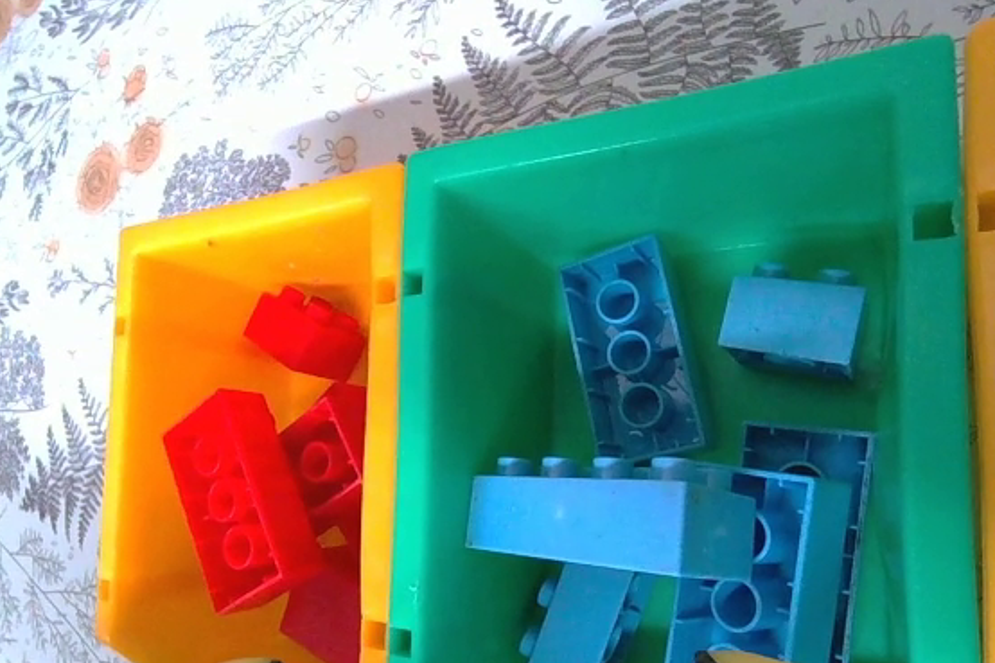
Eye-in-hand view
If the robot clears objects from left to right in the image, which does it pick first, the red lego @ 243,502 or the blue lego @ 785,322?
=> the red lego
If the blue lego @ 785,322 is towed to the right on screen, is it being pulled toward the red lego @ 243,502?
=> no
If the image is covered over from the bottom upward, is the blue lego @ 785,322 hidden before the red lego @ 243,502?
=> no
